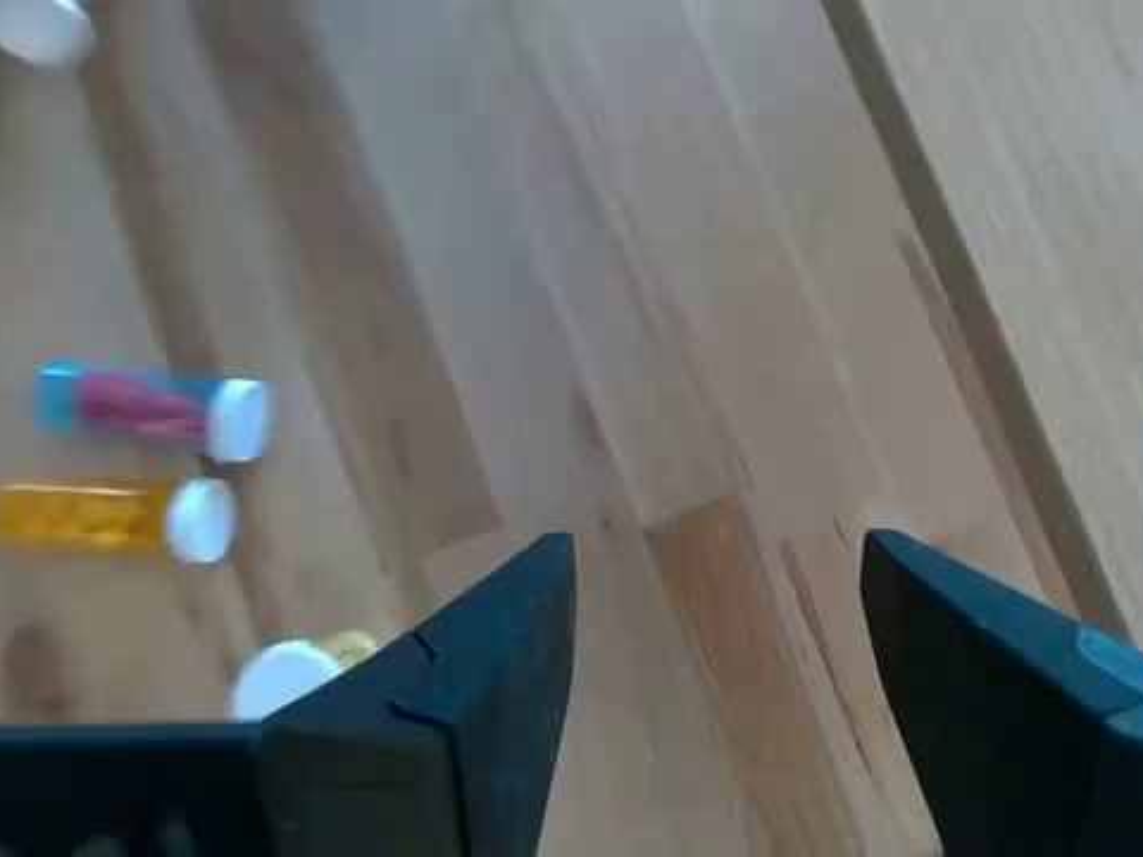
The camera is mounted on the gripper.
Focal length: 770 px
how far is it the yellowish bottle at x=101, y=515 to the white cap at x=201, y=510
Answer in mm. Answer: 35
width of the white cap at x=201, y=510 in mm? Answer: 23
